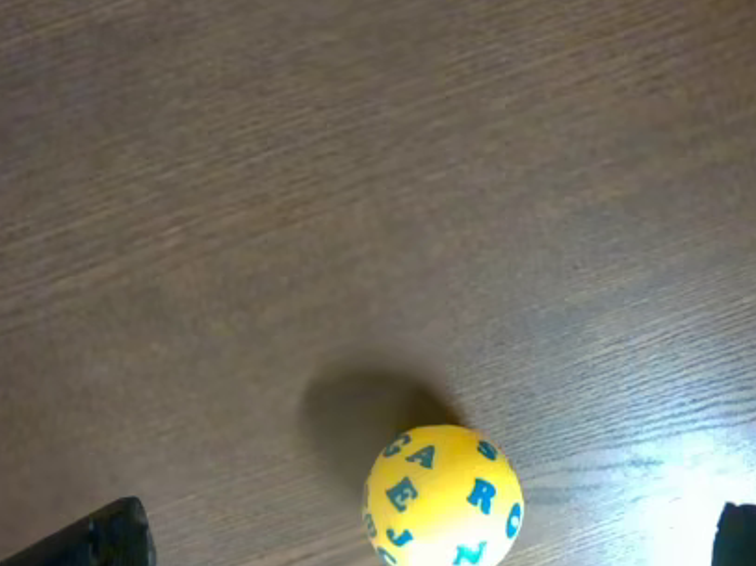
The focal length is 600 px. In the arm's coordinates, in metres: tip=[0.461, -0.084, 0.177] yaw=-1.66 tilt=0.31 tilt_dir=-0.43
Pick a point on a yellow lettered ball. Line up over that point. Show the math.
Yellow lettered ball: pixel (443, 500)
Where the gripper would land: (398, 334)
Gap right in the image ≈ 0.014 m
Gap up in the image ≈ -0.054 m
Image right, in the arm's axes = (cos(yaw), sin(yaw)) = (cos(-1.66), sin(-1.66)) = (-0.089, -0.996)
Image up, in the arm's axes = (-sin(yaw), cos(yaw)) = (0.996, -0.089)
Move = gap right × image right + gap up × image up = 0.014 × (-0.089, -0.996) + (-0.054) × (0.996, -0.089) = (-0.055, -0.009) m
New position = tip + move = (0.461, -0.084) + (-0.055, -0.009) = (0.406, -0.093) m
Length of the move = √((-0.055)² + (-0.009)²) = 0.056 m
Lined up before moving (within 0.02 m)? 0.056 ≥ 0.02, so no
